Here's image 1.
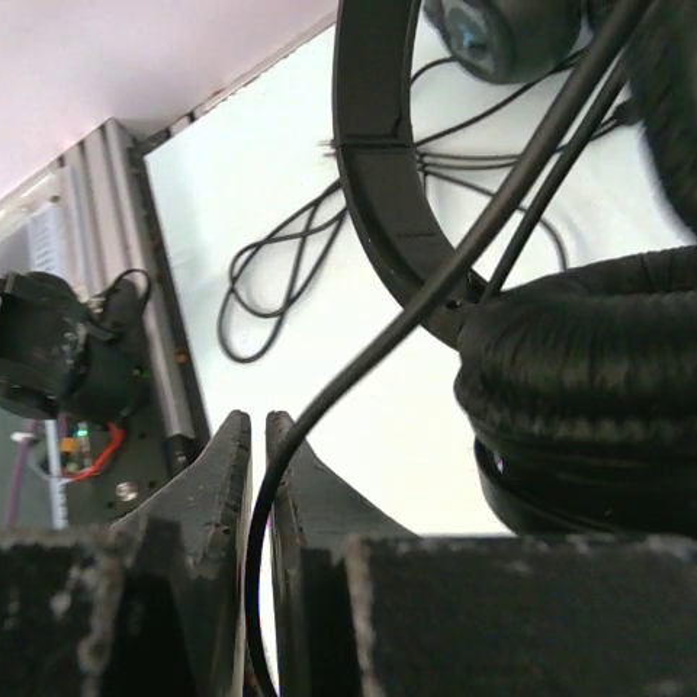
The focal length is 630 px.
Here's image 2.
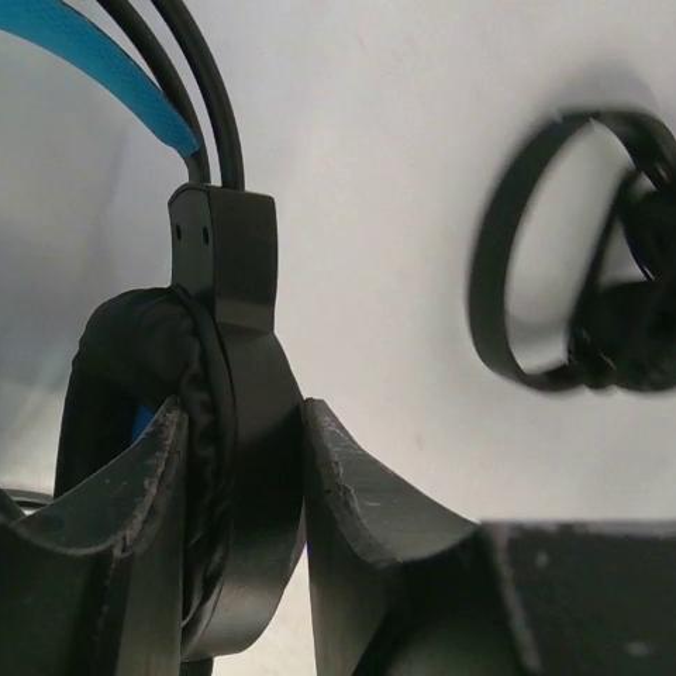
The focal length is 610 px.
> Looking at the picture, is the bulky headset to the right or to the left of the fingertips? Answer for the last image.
Left.
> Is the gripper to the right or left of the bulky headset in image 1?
Left.
